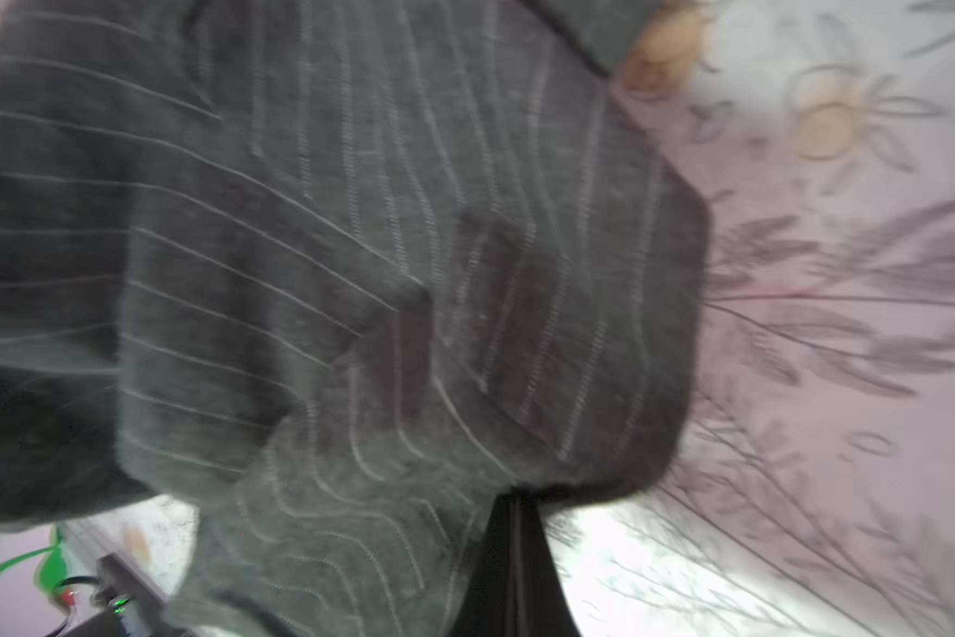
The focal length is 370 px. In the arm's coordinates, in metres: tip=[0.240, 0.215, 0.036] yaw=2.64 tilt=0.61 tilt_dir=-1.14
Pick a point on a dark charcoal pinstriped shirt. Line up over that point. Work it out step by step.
Dark charcoal pinstriped shirt: pixel (353, 240)
Spot straight below the gripper: (550, 469)
Gap right in the picture ≈ -0.042 m
Gap up in the picture ≈ 0.067 m
Picture right, in the arm's axes = (cos(yaw), sin(yaw)) = (cos(2.64), sin(2.64)) = (-0.877, 0.481)
Picture up, in the arm's axes = (-sin(yaw), cos(yaw)) = (-0.481, -0.877)
Move = gap right * picture right + gap up * picture up = -0.042 * (-0.877, 0.481) + 0.067 * (-0.481, -0.877) = (0.005, -0.079) m
Target = tip + move = (0.240, 0.215) + (0.005, -0.079) = (0.245, 0.136) m
Distance to move = sqrt(0.005^2 + (-0.079)^2) = 0.079 m
Lined up before moving (within 0.02 m)? 0.079 >= 0.02, so no
